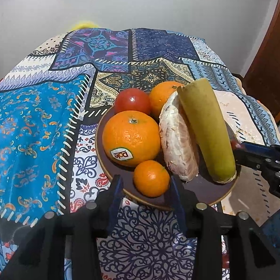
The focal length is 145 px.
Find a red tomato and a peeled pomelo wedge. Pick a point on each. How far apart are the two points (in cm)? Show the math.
Red tomato: pixel (132, 101), depth: about 16.7 cm
Peeled pomelo wedge: pixel (179, 145), depth: about 12.8 cm
Offset in the image plane: about 6.9 cm
Depth offset = 16.7 - 12.8 = 3.9 cm
Total distance = sqrt(offset in the image plane^2 + depth offset^2) = sqrt(6.9^2 + 3.9^2) = 7.9 cm
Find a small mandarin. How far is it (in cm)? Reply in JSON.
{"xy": [151, 178], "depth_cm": 11.9}
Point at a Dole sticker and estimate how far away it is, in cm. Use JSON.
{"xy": [121, 154], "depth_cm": 12.5}
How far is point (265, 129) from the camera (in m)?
0.240
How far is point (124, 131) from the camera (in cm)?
12.7
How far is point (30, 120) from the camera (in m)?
0.155
